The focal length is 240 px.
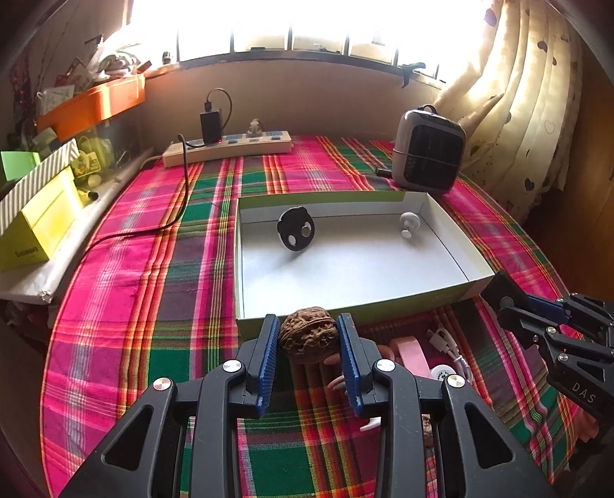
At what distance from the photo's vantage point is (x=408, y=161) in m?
0.317

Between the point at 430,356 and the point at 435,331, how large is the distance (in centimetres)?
2.6

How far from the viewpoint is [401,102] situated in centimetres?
50.2

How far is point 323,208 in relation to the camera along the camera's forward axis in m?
0.269

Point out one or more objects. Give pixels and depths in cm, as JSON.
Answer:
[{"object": "wrinkled brown walnut", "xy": [309, 334], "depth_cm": 10.6}, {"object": "shallow white cardboard box", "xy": [441, 297], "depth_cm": 17.5}]

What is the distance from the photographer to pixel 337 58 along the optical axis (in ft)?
1.365

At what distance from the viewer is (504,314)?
12.6 centimetres

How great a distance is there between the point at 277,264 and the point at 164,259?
12.4 cm

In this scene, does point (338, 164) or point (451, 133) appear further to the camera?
point (338, 164)

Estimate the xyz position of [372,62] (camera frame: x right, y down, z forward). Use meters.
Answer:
(0.164, -0.502, 0.426)

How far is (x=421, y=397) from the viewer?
0.063 meters

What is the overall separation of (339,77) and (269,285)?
1.799 feet

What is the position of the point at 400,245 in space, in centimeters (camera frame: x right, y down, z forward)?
(10.5, -1.7, 25.4)

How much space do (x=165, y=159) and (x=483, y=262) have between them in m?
0.528

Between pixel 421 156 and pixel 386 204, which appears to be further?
pixel 421 156

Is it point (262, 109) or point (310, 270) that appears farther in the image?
point (262, 109)

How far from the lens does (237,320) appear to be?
14.0cm

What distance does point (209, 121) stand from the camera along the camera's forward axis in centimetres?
36.2
